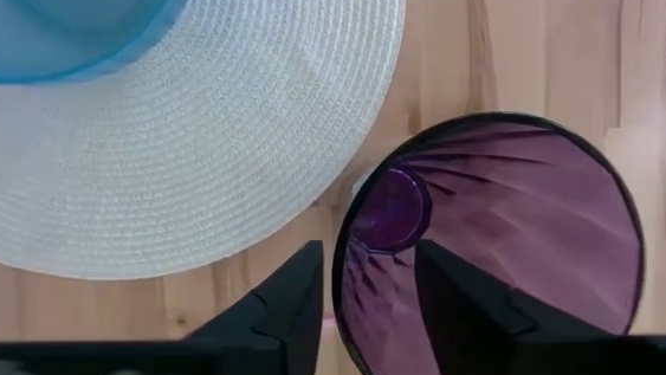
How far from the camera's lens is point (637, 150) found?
0.883ft

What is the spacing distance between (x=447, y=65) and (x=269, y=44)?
118mm

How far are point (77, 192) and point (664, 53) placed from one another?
40.6 cm

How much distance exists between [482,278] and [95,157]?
0.247 metres

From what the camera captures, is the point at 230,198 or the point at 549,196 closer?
the point at 549,196

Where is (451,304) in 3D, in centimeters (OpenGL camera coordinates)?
(2.5, -2.5, -8.0)

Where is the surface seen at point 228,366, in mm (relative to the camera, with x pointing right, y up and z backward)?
(-10, -17, -37)

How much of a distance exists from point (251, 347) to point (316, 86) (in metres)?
0.215

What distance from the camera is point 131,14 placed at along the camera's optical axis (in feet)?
0.781

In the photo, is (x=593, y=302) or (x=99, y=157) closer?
(x=593, y=302)

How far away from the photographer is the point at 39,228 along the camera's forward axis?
0.244 meters

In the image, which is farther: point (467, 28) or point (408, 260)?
point (467, 28)

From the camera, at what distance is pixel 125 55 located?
18.5 centimetres

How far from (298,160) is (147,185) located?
9.7cm

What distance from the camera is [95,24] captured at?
0.779ft

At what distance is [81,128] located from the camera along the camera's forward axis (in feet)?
0.794

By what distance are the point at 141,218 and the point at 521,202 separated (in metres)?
0.223

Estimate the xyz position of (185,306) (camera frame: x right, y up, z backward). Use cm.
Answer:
(-9.8, -7.9, -25.5)

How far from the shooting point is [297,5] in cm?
24.5

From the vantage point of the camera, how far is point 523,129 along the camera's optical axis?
104 mm

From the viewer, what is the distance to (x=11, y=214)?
0.243 metres
